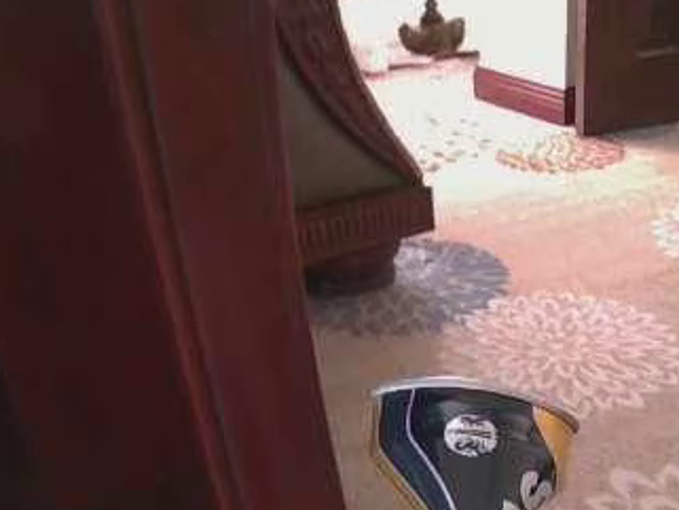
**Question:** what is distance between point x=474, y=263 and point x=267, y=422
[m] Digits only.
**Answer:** 0.987

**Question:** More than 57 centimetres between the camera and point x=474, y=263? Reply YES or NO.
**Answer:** YES.

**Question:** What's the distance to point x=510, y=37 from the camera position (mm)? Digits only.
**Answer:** 2191

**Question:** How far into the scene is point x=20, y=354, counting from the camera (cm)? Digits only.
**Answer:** 74.8

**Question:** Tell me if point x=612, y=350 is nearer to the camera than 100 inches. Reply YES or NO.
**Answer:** YES.

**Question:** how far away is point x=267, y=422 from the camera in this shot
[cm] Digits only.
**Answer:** 43.6

